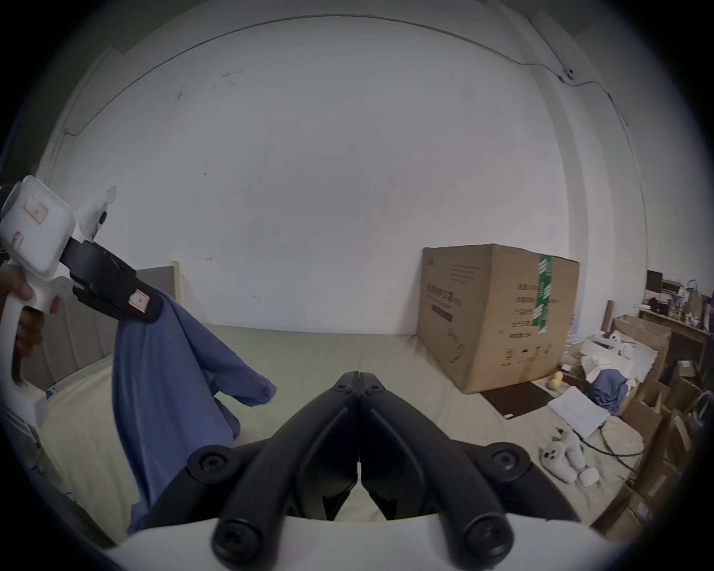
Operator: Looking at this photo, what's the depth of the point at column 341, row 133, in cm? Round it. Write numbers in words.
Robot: One hundred centimetres.
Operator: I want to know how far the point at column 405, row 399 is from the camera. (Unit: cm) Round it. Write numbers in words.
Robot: Fifty-eight centimetres.
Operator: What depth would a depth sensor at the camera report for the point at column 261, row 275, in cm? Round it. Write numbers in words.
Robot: One hundred ten centimetres.
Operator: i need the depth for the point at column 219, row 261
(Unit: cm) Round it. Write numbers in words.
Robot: One hundred seven centimetres.
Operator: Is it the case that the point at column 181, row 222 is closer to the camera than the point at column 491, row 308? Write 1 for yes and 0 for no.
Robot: 0
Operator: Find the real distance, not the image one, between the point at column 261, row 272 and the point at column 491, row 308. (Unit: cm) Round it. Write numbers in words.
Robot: One hundred eight centimetres.
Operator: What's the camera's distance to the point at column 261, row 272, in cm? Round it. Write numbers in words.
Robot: One hundred ten centimetres.
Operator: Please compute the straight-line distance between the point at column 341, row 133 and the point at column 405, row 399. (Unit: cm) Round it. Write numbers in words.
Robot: One hundred thirty-one centimetres.
